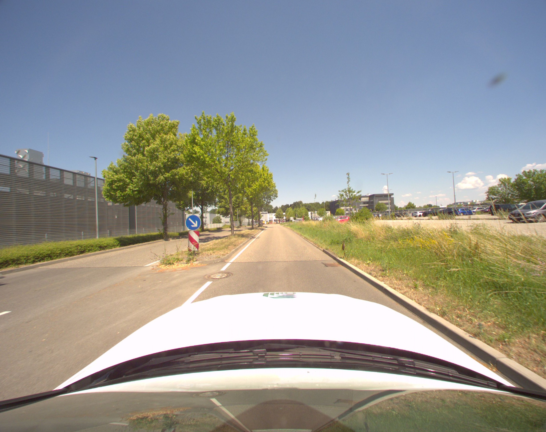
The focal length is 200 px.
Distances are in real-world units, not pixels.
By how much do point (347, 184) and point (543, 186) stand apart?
57.1 metres

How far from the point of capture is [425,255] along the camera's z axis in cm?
546

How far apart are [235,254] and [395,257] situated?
19.6ft

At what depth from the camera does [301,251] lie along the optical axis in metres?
9.12

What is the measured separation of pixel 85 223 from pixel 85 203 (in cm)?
214

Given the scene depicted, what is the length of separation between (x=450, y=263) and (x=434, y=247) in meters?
0.98

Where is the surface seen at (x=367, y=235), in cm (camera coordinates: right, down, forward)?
(420, 94, 949)

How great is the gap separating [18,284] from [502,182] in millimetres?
80493

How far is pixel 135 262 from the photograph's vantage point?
7895mm

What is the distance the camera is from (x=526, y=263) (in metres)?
3.89

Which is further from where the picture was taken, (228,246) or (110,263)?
(228,246)

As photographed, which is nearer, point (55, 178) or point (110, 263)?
point (110, 263)

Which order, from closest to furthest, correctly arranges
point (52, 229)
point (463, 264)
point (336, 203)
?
point (463, 264), point (336, 203), point (52, 229)

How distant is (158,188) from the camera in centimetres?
1668

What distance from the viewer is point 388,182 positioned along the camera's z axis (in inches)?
1775

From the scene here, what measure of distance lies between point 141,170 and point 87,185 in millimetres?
14673

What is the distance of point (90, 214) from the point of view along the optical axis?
23.1 m

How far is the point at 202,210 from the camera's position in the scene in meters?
26.8

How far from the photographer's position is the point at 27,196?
17324 millimetres

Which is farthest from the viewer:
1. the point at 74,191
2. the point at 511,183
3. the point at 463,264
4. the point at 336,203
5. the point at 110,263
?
the point at 511,183

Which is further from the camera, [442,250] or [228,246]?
[228,246]

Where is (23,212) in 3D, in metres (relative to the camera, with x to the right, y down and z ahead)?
(-21.12, -0.17, 17.04)

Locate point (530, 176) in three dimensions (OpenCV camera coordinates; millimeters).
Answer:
(56514, -8445, 45595)
